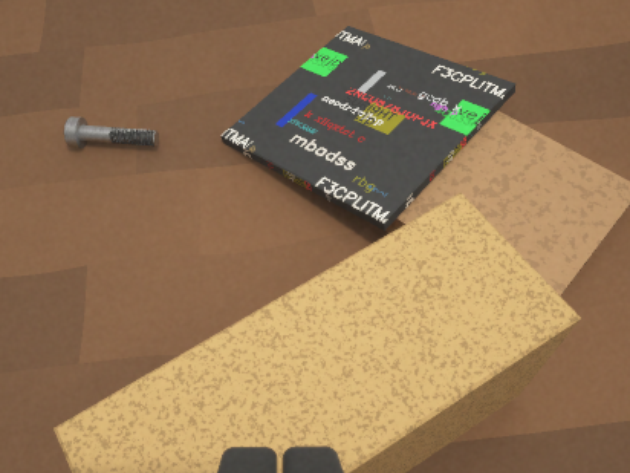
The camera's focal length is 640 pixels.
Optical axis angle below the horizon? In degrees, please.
~58°

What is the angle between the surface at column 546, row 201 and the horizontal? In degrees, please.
~0°

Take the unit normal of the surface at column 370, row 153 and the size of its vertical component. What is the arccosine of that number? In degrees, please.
~10°

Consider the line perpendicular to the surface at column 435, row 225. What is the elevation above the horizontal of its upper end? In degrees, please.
~90°

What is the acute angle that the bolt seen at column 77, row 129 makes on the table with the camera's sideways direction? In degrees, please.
~7°

